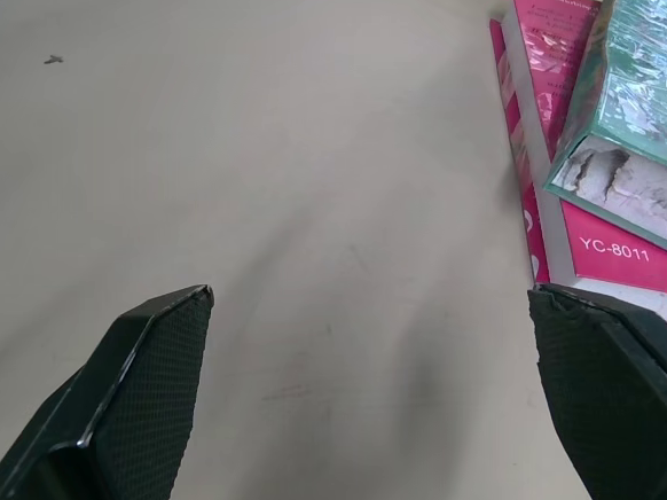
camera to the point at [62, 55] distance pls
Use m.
0.232 meters.
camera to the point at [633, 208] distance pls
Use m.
0.192 meters.
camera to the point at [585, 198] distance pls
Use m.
0.194 meters.
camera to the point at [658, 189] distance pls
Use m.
0.188 meters.
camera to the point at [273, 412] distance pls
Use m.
0.144 meters.
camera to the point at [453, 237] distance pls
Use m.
0.206 meters.
